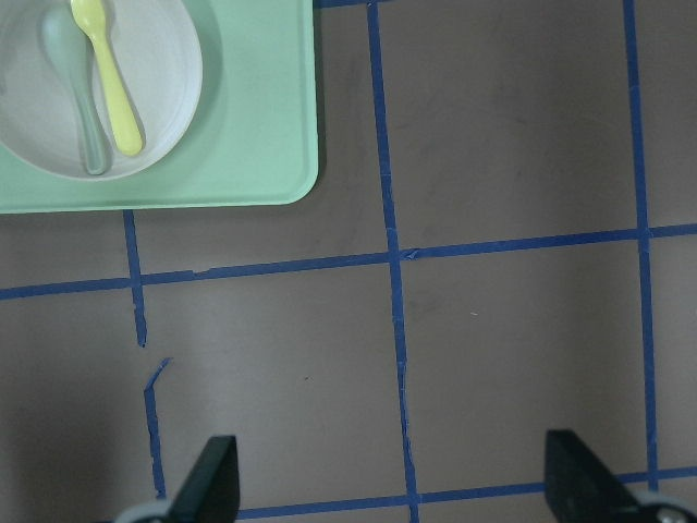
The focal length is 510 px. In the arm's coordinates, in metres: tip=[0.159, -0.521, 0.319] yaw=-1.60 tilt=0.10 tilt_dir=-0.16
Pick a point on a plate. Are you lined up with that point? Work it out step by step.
Plate: at (154, 37)
Where the gripper would land: (362, 322)
Error right in the image ≈ -0.184 m
Error up in the image ≈ 0.266 m
Image right, in the arm's axes = (cos(yaw), sin(yaw)) = (cos(-1.60), sin(-1.60)) = (-0.029, -1.000)
Image up, in the arm's axes = (-sin(yaw), cos(yaw)) = (1.000, -0.029)
Move = error right × image right + error up × image up = -0.184 × (-0.029, -1.000) + 0.266 × (1.000, -0.029) = (0.271, 0.176) m
Target = tip + move = (0.159, -0.521) + (0.271, 0.176) = (0.430, -0.345) m
Distance to move = √(0.271² + 0.176²) = 0.323 m
Lined up (within 0.02 m)? 0.323 ≥ 0.02, so no
